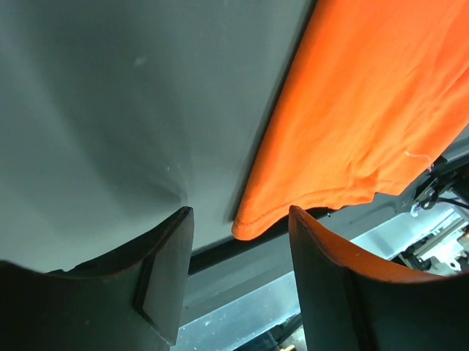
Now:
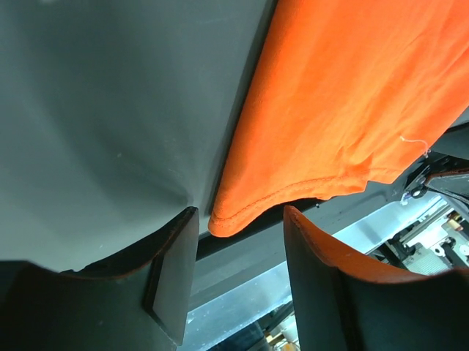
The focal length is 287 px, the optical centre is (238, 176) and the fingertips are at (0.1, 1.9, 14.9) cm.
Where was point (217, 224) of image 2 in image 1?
[240, 229]
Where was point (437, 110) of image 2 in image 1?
[438, 128]
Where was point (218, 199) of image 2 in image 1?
[242, 206]
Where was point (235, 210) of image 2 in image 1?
[256, 216]
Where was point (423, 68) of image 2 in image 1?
[420, 94]
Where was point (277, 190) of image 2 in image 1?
[292, 199]
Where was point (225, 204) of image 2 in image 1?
[247, 211]
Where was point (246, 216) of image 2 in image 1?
[265, 221]
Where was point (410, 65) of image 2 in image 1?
[409, 92]
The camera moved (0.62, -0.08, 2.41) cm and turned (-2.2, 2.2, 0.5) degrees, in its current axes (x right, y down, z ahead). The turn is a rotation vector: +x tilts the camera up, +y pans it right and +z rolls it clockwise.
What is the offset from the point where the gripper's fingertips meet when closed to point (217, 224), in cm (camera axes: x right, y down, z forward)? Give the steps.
Match in image 1: (240, 229)
Lens distortion: small
Without the rotation = (240, 229) rotated by (2.2, -2.2, -0.5) degrees = (229, 218)
Shift in x = 229 − 217 = 12 px
Pixels from centre = 229 − 238 = -9 px
Depth = (focal length × move right − pixels from centre × move ahead) / shift = (287 × 0.62 − (-9) × 2.41) / 12 = (177.94 − (-21.69)) / 12 = 199.63 / 12 = 16.6 cm
Right of the camera = (x − centre x) × depth / focal length = (217 − 238) × 16.6 / 287 = -1.2 cm
Down from the camera = (y − centre y) × depth / focal length = (224 − 176) × 16.6 / 287 = 2.8 cm
Offset = (right, down, depth) − fingertips = (-1.2, 2.8, 16.6) − (0.1, 1.9, 14.9) = (-1.3, 0.9, 1.7) cm
Between the fingers? no
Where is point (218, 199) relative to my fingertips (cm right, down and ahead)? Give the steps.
Match in image 1: (242, 206)
Lens distortion: small
Without the rotation = (242, 206) rotated by (2.2, -2.2, -0.5) degrees = (231, 195)
Shift in x = 231 − 218 = 13 px
Pixels from centre = 231 − 238 = -7 px
Depth = (focal length × move right − pixels from centre × move ahead) / shift = (287 × 0.62 − (-7) × 2.41) / 13 = (177.94 − (-16.87)) / 13 = 194.81 / 13 = 15.0 cm
Right of the camera = (x − centre x) × depth / focal length = (218 − 238) × 15.0 / 287 = -1.0 cm
Down from the camera = (y − centre y) × depth / focal length = (199 − 176) × 15.0 / 287 = 1.2 cm
Offset = (right, down, depth) − fingertips = (-1.0, 1.2, 15.0) − (0.1, 1.9, 14.9) = (-1.1, -0.7, 0.1) cm
Between the fingers? maybe
